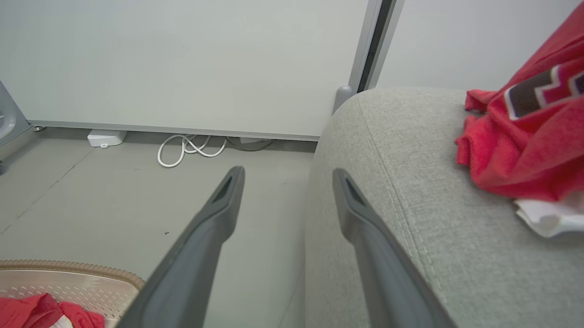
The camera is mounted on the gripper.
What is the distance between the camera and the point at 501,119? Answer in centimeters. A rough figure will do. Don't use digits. Fourteen centimetres.
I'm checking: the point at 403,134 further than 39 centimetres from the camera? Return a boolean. False
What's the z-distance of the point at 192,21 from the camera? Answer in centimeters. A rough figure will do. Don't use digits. Forty-nine centimetres.
